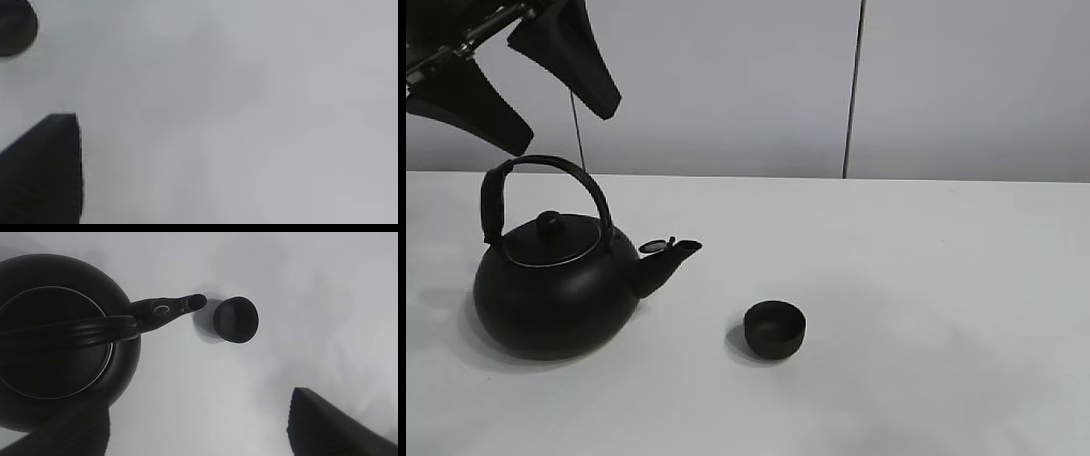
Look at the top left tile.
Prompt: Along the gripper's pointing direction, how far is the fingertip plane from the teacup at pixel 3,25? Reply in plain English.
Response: Along the gripper's pointing direction, the teacup at pixel 3,25 lies ahead of the fingertips by 355 millimetres.

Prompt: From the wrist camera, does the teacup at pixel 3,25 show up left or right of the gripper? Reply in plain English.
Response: The side of the gripper that the teacup at pixel 3,25 is on is the left.

